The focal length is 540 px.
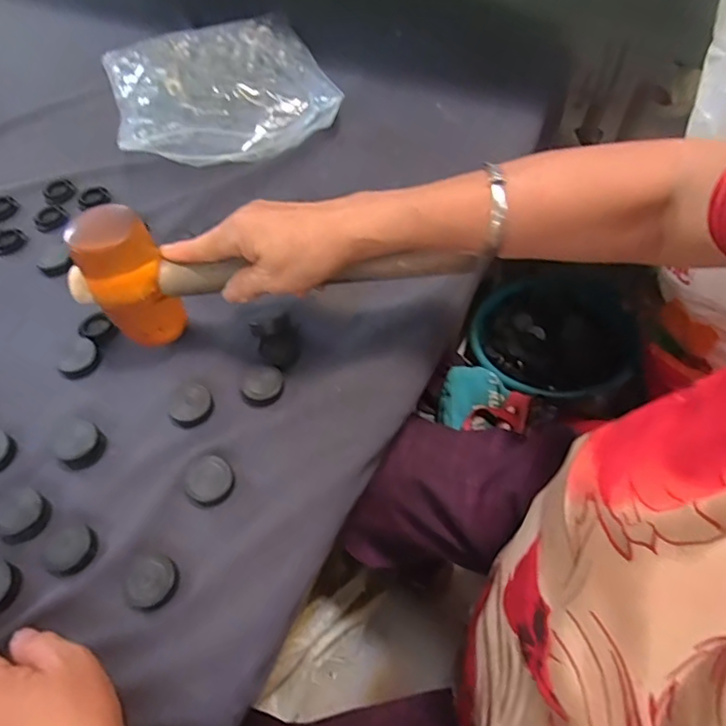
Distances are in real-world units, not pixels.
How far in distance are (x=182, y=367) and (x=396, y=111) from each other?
1.279 ft

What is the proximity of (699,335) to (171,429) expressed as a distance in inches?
22.05

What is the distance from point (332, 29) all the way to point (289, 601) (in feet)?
3.06

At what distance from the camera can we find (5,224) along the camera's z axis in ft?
1.81

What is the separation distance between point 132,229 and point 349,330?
0.18 m

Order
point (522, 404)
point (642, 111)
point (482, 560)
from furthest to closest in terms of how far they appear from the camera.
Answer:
point (642, 111) → point (522, 404) → point (482, 560)

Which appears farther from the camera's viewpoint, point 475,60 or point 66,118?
point 475,60

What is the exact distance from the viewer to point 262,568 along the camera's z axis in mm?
364

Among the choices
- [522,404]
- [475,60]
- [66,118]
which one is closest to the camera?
[66,118]

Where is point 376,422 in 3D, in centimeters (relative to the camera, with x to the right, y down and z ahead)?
(1.0, 4.6, 41.4)

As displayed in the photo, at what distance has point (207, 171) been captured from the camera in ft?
1.86

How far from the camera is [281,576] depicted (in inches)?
14.30

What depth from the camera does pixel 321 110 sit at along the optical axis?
1.957 feet

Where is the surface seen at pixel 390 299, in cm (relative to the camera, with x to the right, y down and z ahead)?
(2.4, -5.5, 46.4)

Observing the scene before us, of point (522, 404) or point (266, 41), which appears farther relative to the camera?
point (522, 404)

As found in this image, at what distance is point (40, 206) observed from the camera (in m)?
0.57

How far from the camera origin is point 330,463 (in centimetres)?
39.9

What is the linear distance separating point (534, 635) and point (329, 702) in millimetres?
573

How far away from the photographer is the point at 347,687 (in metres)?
0.75

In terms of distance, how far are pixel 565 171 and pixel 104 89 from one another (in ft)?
1.93

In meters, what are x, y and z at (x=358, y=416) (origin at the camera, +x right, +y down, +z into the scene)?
(-0.003, 0.041, 0.414)

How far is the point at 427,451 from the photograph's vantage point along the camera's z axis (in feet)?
1.52
